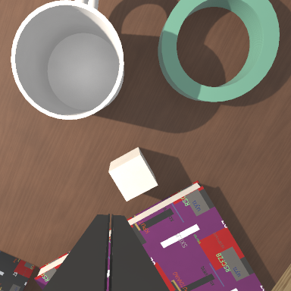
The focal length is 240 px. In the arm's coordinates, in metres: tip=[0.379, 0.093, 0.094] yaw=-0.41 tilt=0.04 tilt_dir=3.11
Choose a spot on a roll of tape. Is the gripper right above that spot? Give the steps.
Roll of tape: at (255, 62)
Where the gripper would land: (116, 168)
Offset right in the picture ≈ 0.121 m
Offset up in the picture ≈ 0.103 m
Picture right, in the arm's axes = (cos(yaw), sin(yaw)) = (cos(-0.41), sin(-0.41)) = (0.917, -0.399)
Picture up, in the arm's axes = (-sin(yaw), cos(yaw)) = (0.399, 0.917)
Move = offset right × picture right + offset up × picture up = 0.121 × (0.917, -0.399) + 0.103 × (0.399, 0.917) = (0.152, 0.046) m
Target = tip + move = (0.379, 0.093) + (0.152, 0.046) = (0.531, 0.139) m
Length of the move = √(0.152² + 0.046²) = 0.159 m
Lined up (within 0.02 m)? 0.159 ≥ 0.02, so no
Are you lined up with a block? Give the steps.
Block: at (132, 174)
Where the gripper would land: (116, 168)
Offset right in the picture ≈ 0.014 m
Offset up in the picture ≈ -0.006 m
Picture right, in the arm's axes = (cos(yaw), sin(yaw)) = (cos(-0.41), sin(-0.41)) = (0.917, -0.399)
Picture up, in the arm's axes = (-sin(yaw), cos(yaw)) = (0.399, 0.917)
Move = offset right × picture right + offset up × picture up = 0.014 × (0.917, -0.399) + (-0.006) × (0.399, 0.917) = (0.010, -0.011) m
Target = tip + move = (0.379, 0.093) + (0.010, -0.011) = (0.389, 0.082) m
Length of the move = √(0.010² + (-0.011)²) = 0.015 m
Lined up (within 0.02 m)? 0.015 < 0.02, so yes
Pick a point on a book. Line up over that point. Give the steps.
Book: at (185, 245)
Where the gripper would land: (116, 168)
Offset right in the picture ≈ 0.078 m
Offset up in the picture ≈ -0.089 m
Picture right, in the arm's axes = (cos(yaw), sin(yaw)) = (cos(-0.41), sin(-0.41)) = (0.917, -0.399)
Picture up, in the arm's axes = (-sin(yaw), cos(yaw)) = (0.399, 0.917)
Move = offset right × picture right + offset up × picture up = 0.078 × (0.917, -0.399) + (-0.089) × (0.399, 0.917) = (0.036, -0.113) m
Target = tip + move = (0.379, 0.093) + (0.036, -0.113) = (0.415, -0.020) m
Length of the move = √(0.036² + (-0.113)²) = 0.119 m
Lined up to begin with (within 0.02 m)? 0.119 ≥ 0.02, so no
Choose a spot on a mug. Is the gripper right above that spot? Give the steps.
Mug: at (67, 59)
Where the gripper would land: (116, 168)
Offset right in the picture ≈ -0.055 m
Offset up in the picture ≈ 0.102 m
Picture right, in the arm's axes = (cos(yaw), sin(yaw)) = (cos(-0.41), sin(-0.41)) = (0.917, -0.399)
Picture up, in the arm's axes = (-sin(yaw), cos(yaw)) = (0.399, 0.917)
Move = offset right × picture right + offset up × picture up = -0.055 × (0.917, -0.399) + 0.102 × (0.399, 0.917) = (-0.010, 0.115) m
Target = tip + move = (0.379, 0.093) + (-0.010, 0.115) = (0.369, 0.208) m
Length of the move = √((-0.010)² + 0.115²) = 0.115 m
Lined up (within 0.02 m)? 0.115 ≥ 0.02, so no
